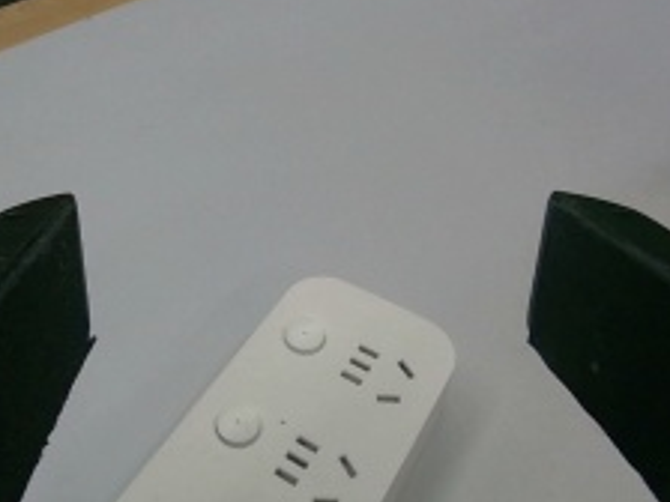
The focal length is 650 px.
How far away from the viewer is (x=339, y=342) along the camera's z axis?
9.33 inches

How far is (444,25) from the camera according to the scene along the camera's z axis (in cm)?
46.9

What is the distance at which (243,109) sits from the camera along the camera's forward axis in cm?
38.8

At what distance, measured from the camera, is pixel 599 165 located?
1.197ft

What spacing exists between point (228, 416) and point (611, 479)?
13.9 cm

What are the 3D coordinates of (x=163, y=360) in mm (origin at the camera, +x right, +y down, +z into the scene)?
(-71, 45, 261)

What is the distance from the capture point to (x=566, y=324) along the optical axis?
10.3 centimetres

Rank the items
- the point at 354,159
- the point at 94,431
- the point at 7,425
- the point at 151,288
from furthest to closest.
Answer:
the point at 354,159
the point at 151,288
the point at 94,431
the point at 7,425

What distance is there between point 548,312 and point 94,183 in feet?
0.93

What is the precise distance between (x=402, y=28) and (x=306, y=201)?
7.61 inches

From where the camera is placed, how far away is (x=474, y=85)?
41.5cm

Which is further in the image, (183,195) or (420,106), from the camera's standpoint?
(420,106)

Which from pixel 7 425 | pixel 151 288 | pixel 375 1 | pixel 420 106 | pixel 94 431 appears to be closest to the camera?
pixel 7 425

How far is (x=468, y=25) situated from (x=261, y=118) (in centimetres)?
18.1

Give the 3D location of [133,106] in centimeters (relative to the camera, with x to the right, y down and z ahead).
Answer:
(-12.3, -8.8, 38.6)

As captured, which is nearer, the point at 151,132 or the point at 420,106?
the point at 151,132

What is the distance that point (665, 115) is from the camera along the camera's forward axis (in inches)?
15.75

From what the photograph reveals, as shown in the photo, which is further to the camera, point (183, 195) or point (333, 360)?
point (183, 195)

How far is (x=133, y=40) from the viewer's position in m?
0.44

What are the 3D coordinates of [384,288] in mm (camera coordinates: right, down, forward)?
(21, 17, 296)

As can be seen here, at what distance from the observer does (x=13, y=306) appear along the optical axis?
0.08 m

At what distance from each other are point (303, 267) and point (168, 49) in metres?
0.22

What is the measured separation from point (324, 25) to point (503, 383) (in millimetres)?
300
